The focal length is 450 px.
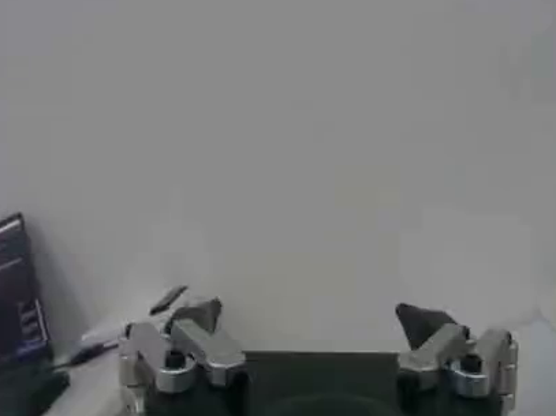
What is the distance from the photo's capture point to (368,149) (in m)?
0.65

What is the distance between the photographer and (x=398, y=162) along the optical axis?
64.1 cm

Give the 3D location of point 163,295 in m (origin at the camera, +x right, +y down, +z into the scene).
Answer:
(-0.193, 0.147, 0.769)

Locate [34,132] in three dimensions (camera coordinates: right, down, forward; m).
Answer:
(-0.414, -0.128, 0.770)

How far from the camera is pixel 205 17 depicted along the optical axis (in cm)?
66.7

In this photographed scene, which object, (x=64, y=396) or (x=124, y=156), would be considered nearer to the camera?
(x=64, y=396)

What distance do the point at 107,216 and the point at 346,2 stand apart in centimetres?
50.9

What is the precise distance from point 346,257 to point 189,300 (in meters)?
0.26

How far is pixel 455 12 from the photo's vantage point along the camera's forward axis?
58.0cm

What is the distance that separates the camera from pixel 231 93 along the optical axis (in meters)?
0.68

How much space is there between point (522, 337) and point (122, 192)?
64.5 cm

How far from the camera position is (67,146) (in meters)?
0.76

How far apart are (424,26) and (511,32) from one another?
0.11m

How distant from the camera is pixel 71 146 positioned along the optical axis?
75.9 cm

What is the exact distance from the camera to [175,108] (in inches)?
27.77

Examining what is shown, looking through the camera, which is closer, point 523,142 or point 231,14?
point 523,142

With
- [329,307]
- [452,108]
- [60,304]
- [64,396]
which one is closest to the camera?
[64,396]

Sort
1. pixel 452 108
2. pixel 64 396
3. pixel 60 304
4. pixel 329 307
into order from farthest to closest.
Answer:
pixel 60 304 → pixel 329 307 → pixel 452 108 → pixel 64 396

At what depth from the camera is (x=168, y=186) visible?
733 mm

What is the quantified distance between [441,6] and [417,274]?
1.235ft

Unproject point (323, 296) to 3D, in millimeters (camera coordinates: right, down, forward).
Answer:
(71, 139, 709)

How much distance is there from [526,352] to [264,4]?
595 millimetres
